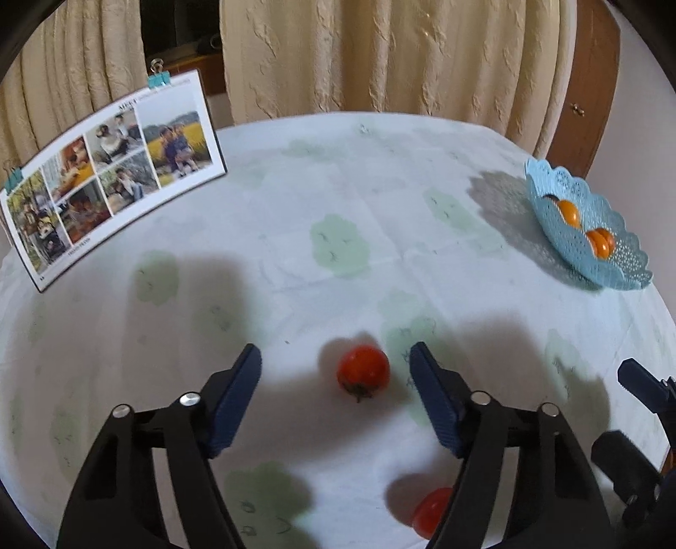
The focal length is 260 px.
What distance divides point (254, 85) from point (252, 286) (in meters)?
0.544

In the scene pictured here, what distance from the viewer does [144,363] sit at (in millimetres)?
130

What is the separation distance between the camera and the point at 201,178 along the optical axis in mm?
259

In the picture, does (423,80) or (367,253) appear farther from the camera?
(423,80)

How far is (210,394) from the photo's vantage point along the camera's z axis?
0.078 metres

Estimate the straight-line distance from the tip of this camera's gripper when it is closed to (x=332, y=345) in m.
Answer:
0.017

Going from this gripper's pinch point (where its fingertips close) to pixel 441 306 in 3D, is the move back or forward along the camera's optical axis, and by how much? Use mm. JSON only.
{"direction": "forward", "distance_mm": 34}

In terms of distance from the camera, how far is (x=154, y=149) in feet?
0.682

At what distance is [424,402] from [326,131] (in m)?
0.378

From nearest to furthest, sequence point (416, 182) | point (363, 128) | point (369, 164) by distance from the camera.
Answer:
1. point (416, 182)
2. point (369, 164)
3. point (363, 128)

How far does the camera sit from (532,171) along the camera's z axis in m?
0.234

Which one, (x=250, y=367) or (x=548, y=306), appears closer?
(x=250, y=367)

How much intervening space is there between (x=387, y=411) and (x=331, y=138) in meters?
0.350

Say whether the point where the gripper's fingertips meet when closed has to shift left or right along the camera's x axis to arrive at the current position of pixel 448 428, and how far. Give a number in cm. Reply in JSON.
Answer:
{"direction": "right", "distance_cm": 3.8}

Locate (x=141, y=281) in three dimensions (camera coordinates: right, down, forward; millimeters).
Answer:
(-161, 2, 172)

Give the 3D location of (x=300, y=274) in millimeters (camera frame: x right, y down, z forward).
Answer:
(-24, -3, 180)

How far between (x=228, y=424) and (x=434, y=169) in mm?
332

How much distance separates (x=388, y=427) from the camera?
0.117m

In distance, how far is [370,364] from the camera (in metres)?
0.121

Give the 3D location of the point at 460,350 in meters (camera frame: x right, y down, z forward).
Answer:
(0.078, 0.045, 0.144)

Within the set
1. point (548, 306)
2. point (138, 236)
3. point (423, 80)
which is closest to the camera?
point (548, 306)

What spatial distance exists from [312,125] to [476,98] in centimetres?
63.3

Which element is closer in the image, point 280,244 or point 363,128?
point 280,244

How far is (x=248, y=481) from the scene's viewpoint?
0.094m

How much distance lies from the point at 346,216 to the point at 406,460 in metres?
0.189

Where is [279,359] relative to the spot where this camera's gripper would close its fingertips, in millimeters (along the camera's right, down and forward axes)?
(-31, 11, 10)

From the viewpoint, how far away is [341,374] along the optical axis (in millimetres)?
122
